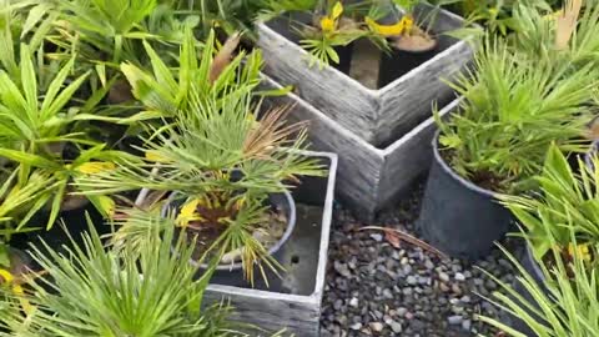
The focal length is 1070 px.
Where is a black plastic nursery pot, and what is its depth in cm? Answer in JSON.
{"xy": [272, 251], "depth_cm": 231.5}
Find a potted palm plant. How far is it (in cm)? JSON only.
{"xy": [216, 156], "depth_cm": 218.4}
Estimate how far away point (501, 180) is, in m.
2.605
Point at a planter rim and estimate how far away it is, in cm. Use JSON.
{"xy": [394, 81], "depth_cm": 265.2}
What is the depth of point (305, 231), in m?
2.701
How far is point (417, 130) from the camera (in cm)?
271.5
